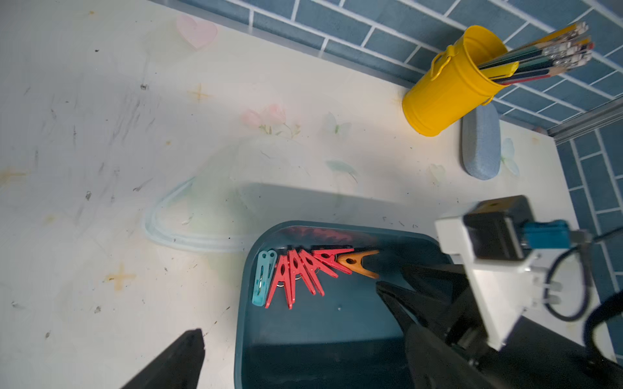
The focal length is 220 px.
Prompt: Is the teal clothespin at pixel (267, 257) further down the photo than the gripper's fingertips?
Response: No.

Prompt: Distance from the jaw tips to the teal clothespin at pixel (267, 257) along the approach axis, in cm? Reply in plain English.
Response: The teal clothespin at pixel (267, 257) lies ahead of the gripper tips, along the gripper axis, by 12.0 cm.

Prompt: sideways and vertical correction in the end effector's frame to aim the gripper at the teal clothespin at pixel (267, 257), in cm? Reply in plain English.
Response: To line the gripper up with the teal clothespin at pixel (267, 257) in its own frame, it should move 4.0 cm to the left and 6.1 cm down.

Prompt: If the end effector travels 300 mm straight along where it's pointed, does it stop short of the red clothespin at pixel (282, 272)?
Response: No.

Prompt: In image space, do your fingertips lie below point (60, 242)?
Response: Yes.

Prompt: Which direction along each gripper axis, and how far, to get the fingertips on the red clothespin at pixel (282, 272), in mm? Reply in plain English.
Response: Using the gripper's own axes, the move from the fingertips to the red clothespin at pixel (282, 272) is 25 mm to the left, 83 mm down and 123 mm forward.

